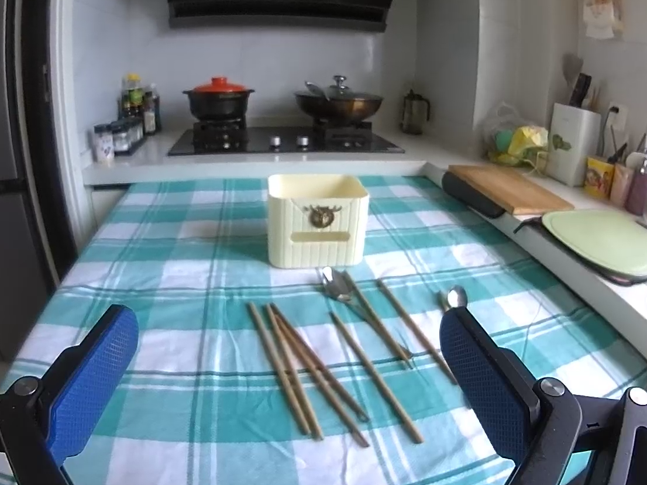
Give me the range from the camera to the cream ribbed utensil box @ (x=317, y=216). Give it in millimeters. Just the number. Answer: 569
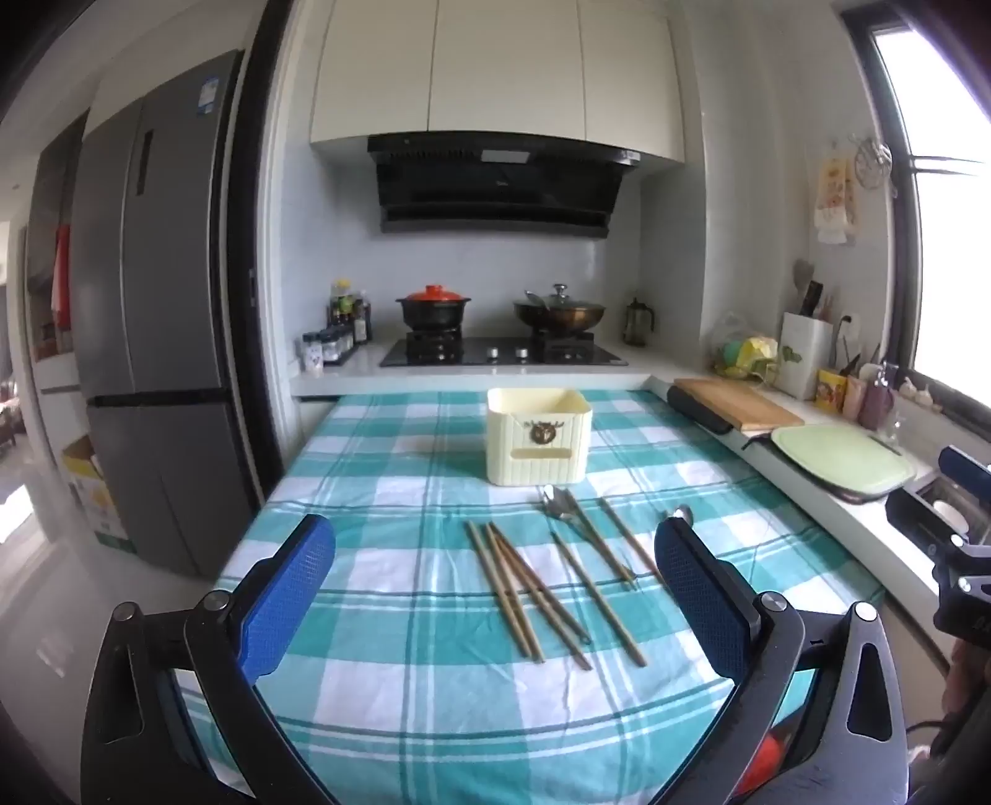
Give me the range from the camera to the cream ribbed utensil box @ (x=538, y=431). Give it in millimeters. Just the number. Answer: 577
